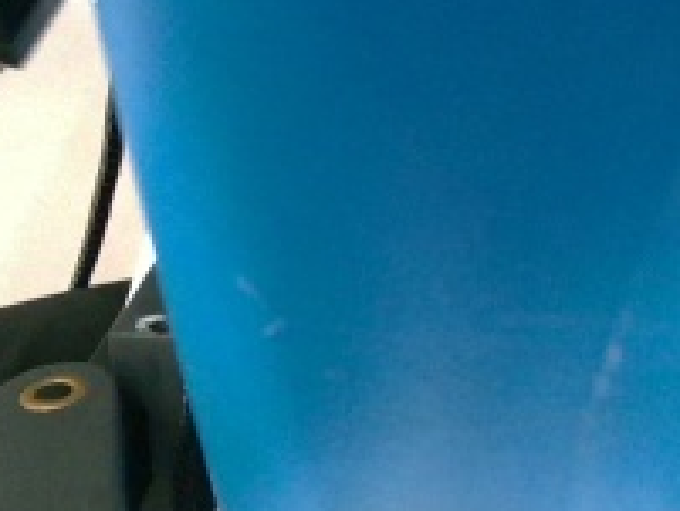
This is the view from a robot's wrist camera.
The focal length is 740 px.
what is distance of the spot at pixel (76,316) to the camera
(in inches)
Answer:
about 17.5 inches
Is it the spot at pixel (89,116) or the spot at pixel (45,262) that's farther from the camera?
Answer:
the spot at pixel (89,116)
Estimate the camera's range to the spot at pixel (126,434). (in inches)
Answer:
about 3.1 inches
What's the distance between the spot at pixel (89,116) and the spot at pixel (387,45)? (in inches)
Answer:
about 56.4 inches
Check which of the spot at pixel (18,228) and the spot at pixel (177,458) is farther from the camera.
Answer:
the spot at pixel (18,228)
